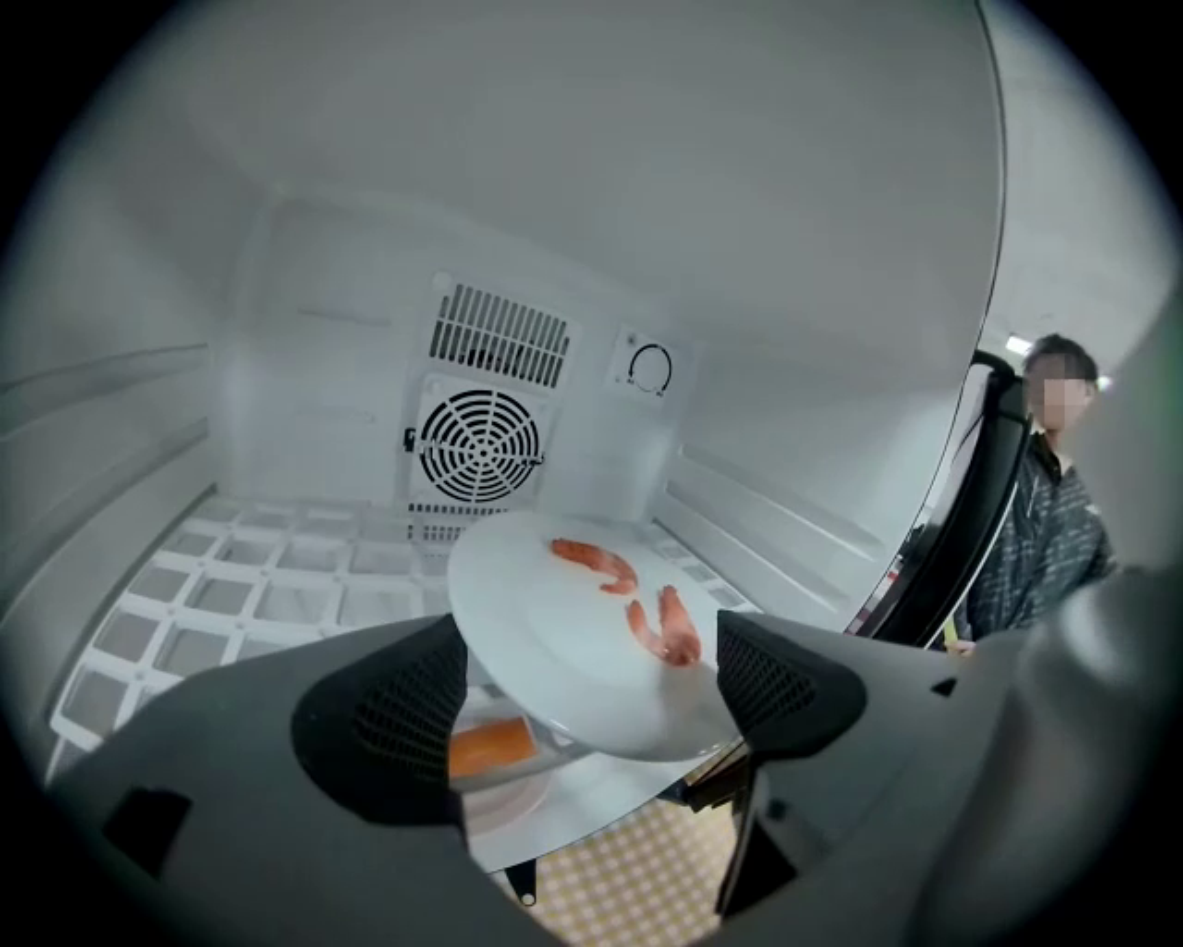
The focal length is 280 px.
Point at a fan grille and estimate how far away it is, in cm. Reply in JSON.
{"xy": [477, 442], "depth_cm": 17.1}
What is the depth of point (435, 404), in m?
0.15
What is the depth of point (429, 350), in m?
0.15
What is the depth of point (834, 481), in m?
0.15
